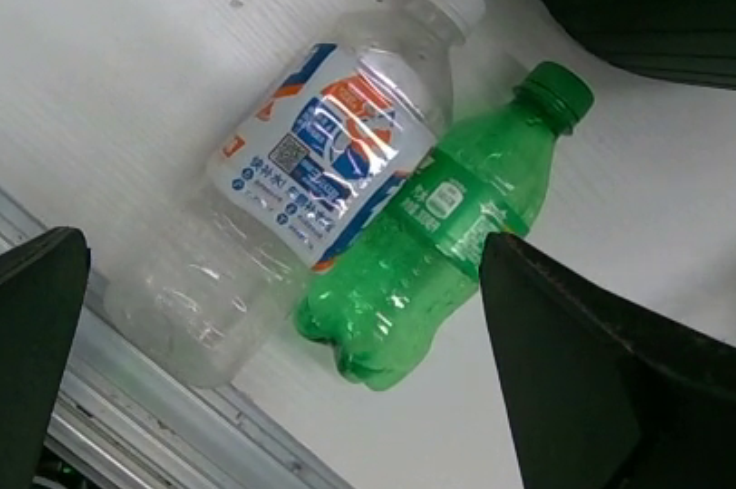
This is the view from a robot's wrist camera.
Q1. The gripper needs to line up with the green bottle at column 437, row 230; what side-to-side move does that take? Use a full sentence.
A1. To be in line with the green bottle at column 437, row 230, the fingertips should slide 2.3 inches to the right.

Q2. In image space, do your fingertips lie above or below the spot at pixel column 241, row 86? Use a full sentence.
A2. The fingertips appear below the spot at pixel column 241, row 86 in the picture.

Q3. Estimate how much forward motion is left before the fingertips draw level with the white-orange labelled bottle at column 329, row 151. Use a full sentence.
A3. Ignoring sideways offset, the white-orange labelled bottle at column 329, row 151 is ahead of the fingertips along the gripper's pointing direction by 3.7 inches.

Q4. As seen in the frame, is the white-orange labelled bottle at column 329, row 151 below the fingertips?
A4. No.

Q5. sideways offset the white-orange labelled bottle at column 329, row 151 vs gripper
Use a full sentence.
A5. The left-right offset of the white-orange labelled bottle at column 329, row 151 with respect to the end effector is 0.5 inches to the right.

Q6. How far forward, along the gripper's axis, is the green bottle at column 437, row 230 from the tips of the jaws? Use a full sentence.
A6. Counting only the direction the gripper points, the green bottle at column 437, row 230 is ahead of the jaw tips by 3.1 inches.

